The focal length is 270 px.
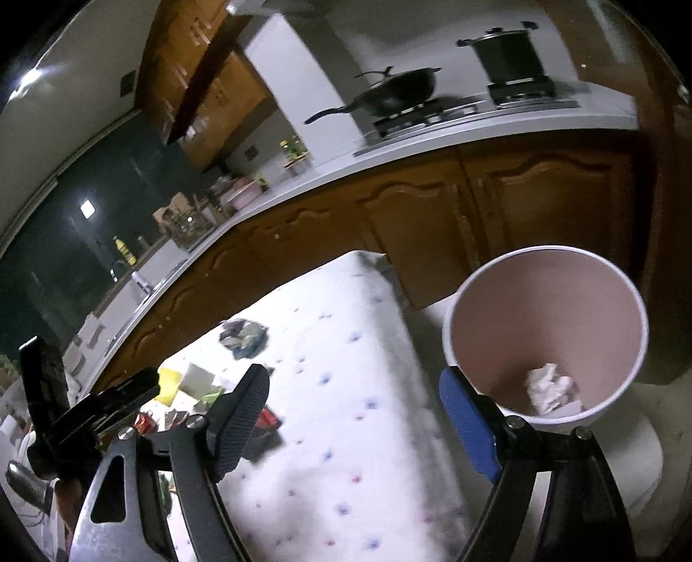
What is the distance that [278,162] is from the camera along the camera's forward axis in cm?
157.3

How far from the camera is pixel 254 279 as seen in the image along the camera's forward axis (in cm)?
155.4

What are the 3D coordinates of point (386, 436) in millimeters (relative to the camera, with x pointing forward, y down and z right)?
(207, 121, 30)

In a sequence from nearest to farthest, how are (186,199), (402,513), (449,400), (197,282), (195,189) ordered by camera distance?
(449,400) < (402,513) < (197,282) < (186,199) < (195,189)

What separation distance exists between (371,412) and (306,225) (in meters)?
0.958

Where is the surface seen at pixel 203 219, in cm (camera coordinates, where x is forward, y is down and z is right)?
(164.1, -55.0, -105.6)

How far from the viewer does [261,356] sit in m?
0.398

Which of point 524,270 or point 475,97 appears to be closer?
point 524,270

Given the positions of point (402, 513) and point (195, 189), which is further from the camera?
point (195, 189)

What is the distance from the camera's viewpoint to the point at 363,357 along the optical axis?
0.950ft

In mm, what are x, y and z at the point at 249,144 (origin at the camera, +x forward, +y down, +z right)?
(1634, -1128, -752)

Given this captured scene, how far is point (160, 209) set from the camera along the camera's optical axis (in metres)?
1.470

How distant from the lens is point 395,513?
0.148 m

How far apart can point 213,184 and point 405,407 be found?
2278 mm

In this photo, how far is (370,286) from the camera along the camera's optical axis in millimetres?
398

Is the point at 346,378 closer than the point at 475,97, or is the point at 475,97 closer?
the point at 346,378

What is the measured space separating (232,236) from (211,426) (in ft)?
5.260

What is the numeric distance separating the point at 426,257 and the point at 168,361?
0.856m

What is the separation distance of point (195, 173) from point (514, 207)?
2224mm

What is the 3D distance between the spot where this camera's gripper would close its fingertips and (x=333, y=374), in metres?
0.174

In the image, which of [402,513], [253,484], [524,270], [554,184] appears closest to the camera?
[402,513]

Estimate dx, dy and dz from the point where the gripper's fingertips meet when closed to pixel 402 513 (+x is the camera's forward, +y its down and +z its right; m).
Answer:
(0.016, 0.123, 0.037)

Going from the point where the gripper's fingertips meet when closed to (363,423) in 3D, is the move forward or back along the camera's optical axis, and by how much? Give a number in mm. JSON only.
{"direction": "forward", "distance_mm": 99}

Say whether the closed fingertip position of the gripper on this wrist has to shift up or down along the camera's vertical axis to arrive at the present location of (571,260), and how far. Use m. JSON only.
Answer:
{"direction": "up", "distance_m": 0.076}

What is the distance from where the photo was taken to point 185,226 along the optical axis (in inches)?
60.04

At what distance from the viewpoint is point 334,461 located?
0.207m

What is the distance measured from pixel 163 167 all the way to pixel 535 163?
236.1cm
